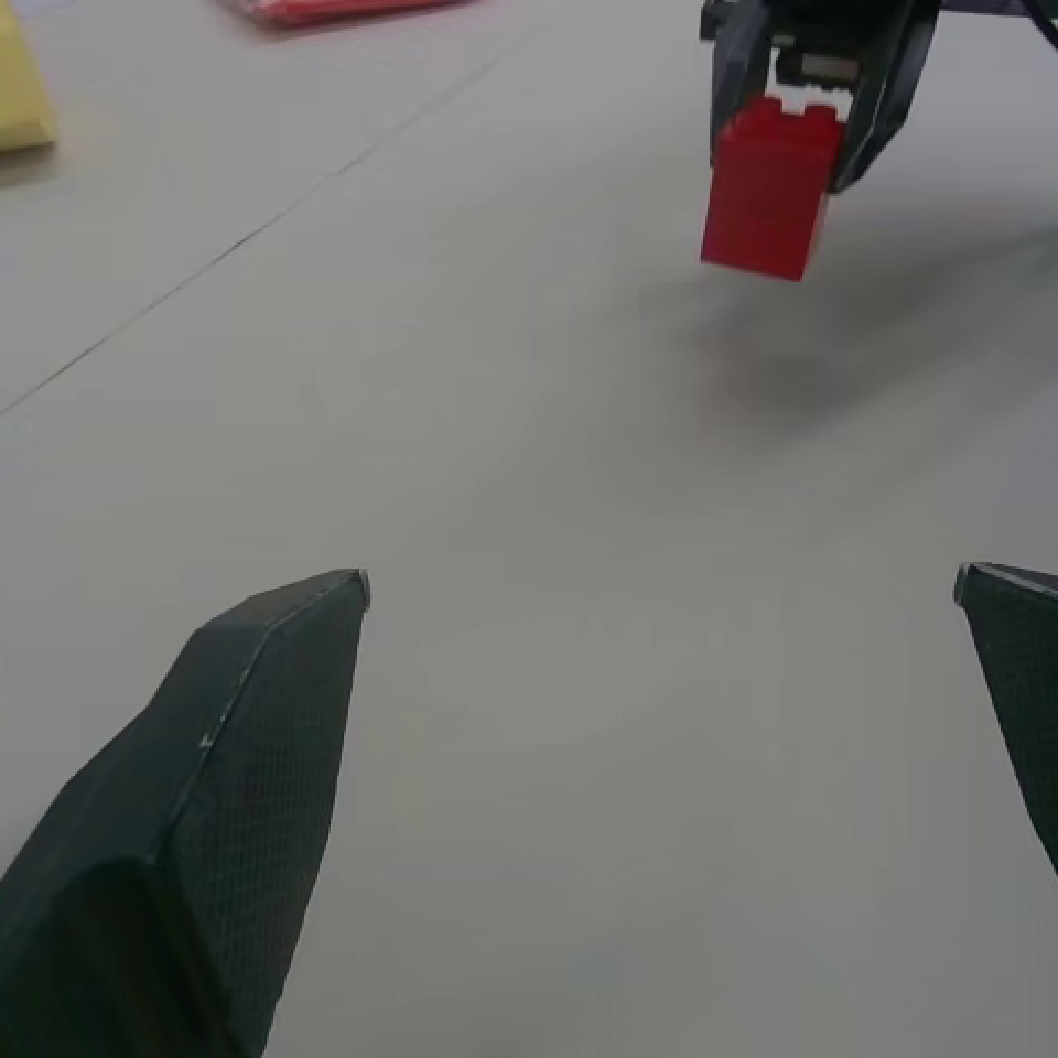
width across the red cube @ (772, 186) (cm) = 3.5
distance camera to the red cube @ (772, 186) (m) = 0.260
